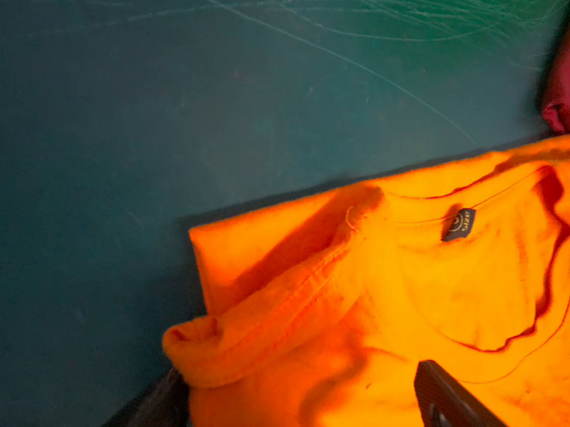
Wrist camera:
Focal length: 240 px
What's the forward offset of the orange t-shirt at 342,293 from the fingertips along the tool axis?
0.5 in.
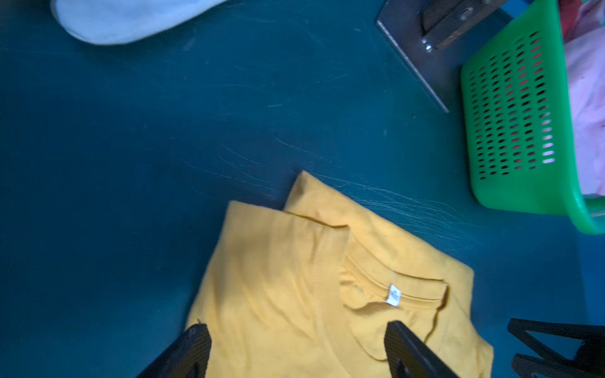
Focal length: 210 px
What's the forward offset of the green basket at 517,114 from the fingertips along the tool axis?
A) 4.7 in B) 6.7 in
B) 6.7 in
